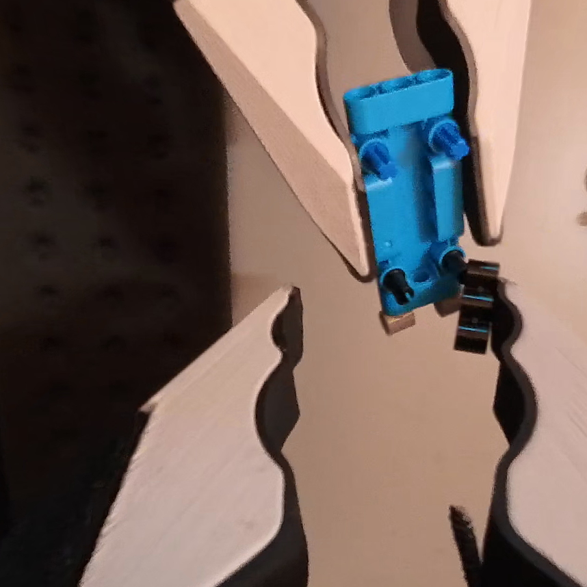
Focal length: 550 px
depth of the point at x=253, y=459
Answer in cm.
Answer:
Around 8.3 cm.
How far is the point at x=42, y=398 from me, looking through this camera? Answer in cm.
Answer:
Somewhere near 26.4 cm.
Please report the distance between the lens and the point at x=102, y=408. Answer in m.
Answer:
It's about 0.265 m away.
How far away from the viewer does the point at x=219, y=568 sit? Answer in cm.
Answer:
Roughly 6.7 cm from the viewpoint.
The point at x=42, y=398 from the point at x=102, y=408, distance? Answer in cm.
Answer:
The distance is about 2.4 cm.
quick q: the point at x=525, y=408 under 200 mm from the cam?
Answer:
Yes
